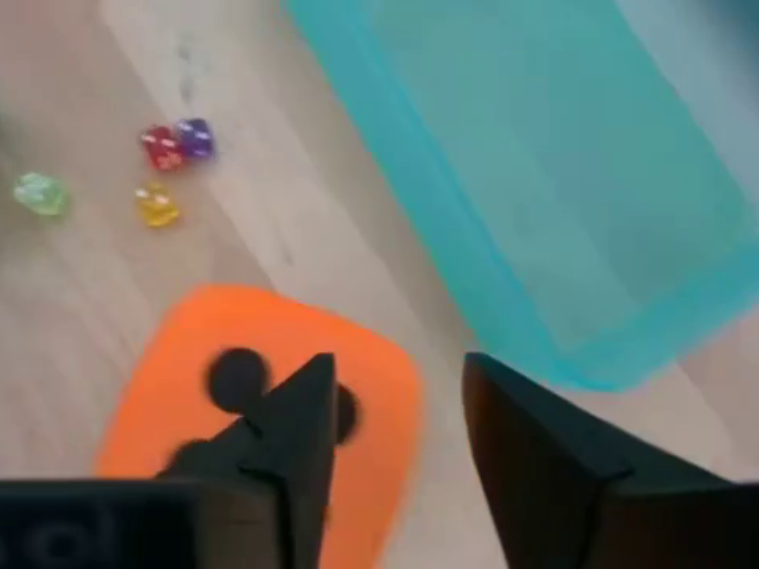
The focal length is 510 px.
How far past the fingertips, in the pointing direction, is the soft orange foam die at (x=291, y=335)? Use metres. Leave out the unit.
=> 0.034
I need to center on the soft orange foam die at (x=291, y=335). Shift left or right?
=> left
